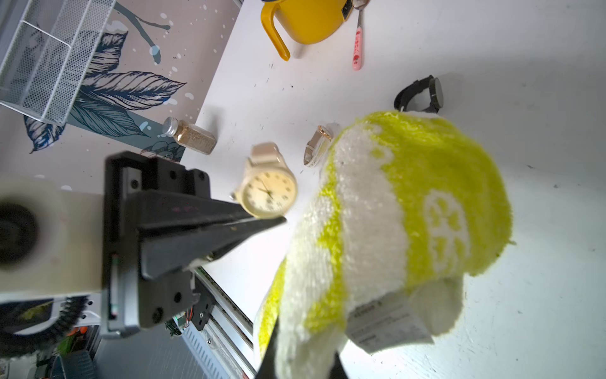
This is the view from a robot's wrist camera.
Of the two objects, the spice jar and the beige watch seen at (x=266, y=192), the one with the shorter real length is the beige watch.
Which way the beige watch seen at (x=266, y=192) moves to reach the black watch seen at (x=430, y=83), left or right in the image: right.
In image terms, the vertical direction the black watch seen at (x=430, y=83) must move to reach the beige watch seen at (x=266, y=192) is down.
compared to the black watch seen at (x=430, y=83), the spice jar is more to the left in this shot.
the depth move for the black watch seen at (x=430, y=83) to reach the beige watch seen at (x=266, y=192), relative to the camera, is closer
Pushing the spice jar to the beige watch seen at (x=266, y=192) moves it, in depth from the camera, closer
